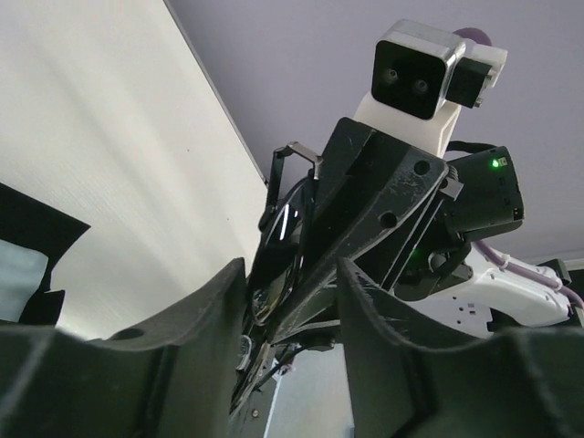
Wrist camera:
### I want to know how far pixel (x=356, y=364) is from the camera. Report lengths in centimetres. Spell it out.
Nine centimetres

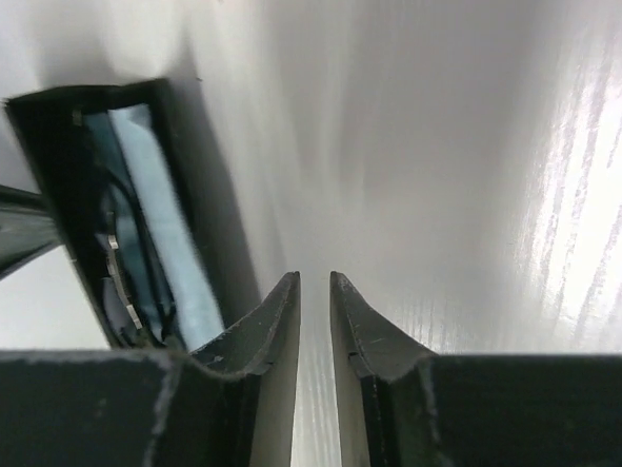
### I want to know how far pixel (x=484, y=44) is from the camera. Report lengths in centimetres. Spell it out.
Thirteen centimetres

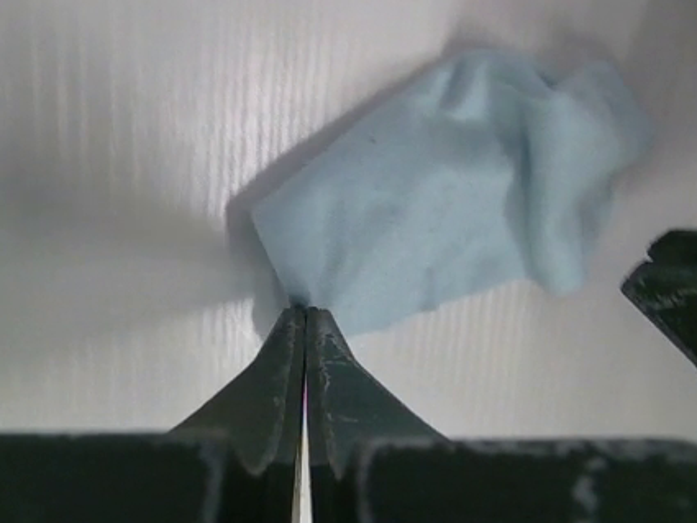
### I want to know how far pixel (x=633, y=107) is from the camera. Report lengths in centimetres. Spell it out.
Nineteen centimetres

